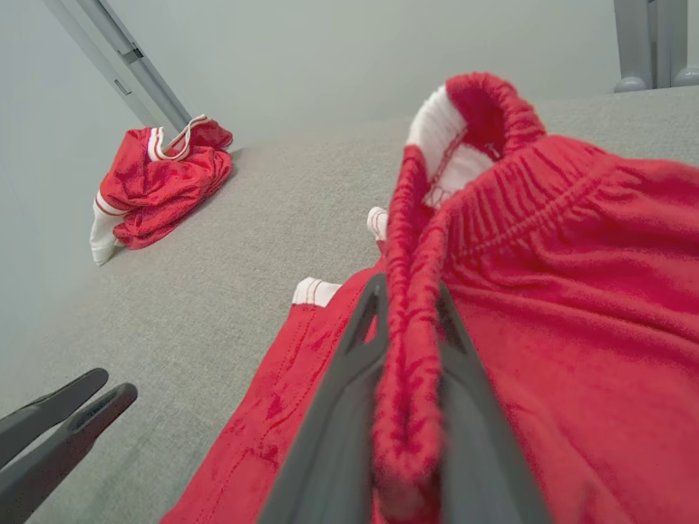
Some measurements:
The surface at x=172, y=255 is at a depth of 434 mm.
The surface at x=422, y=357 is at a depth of 77 mm.
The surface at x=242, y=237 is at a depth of 390 mm.
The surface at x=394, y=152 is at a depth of 380 mm.
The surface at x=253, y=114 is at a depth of 998 mm.
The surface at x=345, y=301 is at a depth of 245 mm.
